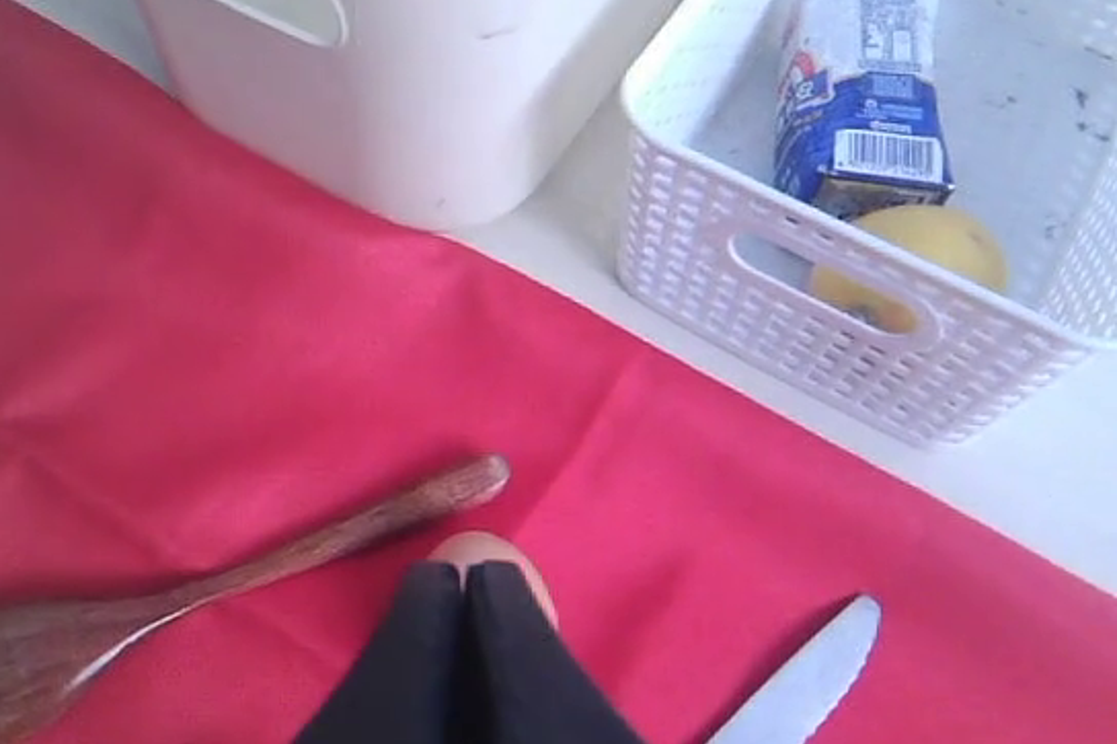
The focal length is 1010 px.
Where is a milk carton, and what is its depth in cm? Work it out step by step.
Location: (859, 136)
Edges: (781, 84), (933, 84)
Size in pixels = 933 − 781 = 152 px
True size ≈ 5.0 cm
Distance = focal length × true size / size in pixels = 1010 × 5.0 / 152 = 33.2 cm
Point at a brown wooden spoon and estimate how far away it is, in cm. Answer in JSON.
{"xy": [5, 671], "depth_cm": 27.7}
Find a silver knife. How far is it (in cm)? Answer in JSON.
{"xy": [785, 712], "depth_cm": 28.1}
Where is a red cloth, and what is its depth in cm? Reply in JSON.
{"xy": [161, 358], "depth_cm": 33.4}
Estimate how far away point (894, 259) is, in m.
0.254
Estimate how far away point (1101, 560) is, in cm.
30.6
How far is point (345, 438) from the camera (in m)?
0.322
